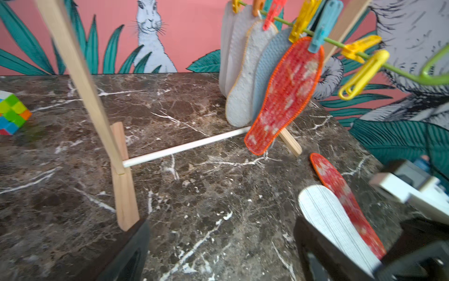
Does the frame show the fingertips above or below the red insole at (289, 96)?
Below
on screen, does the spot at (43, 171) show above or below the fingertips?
Above
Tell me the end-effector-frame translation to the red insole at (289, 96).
Right 12.1 cm / up 2.1 cm / forward 21.4 cm
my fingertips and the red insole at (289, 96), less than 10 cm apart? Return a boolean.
False
